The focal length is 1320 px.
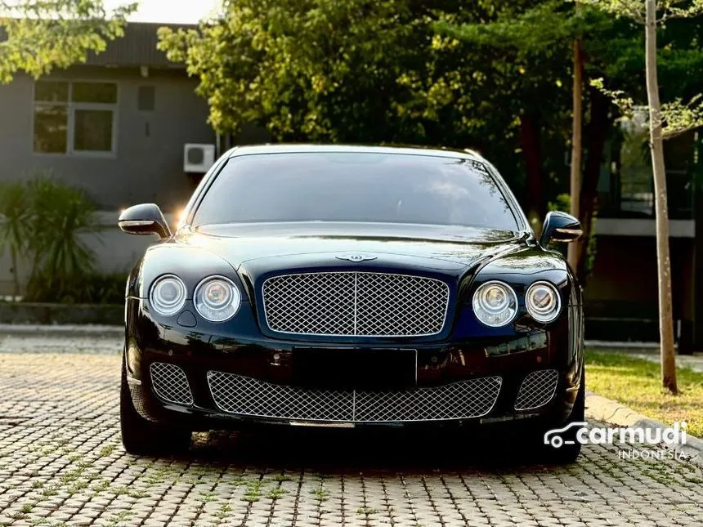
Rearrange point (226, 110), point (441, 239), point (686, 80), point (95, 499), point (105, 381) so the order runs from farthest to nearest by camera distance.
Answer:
point (226, 110), point (686, 80), point (105, 381), point (441, 239), point (95, 499)

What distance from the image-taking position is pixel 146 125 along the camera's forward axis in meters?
28.0

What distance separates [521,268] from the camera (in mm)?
6203

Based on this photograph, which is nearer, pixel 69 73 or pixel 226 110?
pixel 226 110

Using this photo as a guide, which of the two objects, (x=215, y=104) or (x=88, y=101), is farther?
(x=88, y=101)

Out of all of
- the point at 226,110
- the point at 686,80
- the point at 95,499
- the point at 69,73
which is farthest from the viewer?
the point at 69,73

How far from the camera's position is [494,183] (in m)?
7.74

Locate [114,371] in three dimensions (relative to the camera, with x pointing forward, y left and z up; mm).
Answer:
(12547, 2259, -1027)

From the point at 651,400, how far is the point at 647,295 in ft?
61.3

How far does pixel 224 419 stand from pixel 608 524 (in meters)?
1.82

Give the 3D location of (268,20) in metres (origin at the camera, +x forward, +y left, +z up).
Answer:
(20.81, 1.31, 3.84)

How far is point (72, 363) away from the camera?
1353 centimetres

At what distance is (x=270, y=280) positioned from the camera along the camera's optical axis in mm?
5996

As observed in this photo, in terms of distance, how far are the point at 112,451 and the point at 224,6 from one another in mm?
16943

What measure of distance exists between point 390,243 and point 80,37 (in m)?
15.6

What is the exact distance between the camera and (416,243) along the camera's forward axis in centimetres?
642

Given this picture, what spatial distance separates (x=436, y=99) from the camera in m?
22.3

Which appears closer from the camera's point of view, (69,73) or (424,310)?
(424,310)

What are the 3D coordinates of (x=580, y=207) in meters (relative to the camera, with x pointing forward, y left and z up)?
(22.59, -3.93, 0.95)

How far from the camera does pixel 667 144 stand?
26.4 meters

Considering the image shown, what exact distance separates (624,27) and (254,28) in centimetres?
751

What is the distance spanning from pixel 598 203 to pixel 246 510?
2259 centimetres

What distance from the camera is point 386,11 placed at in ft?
68.9
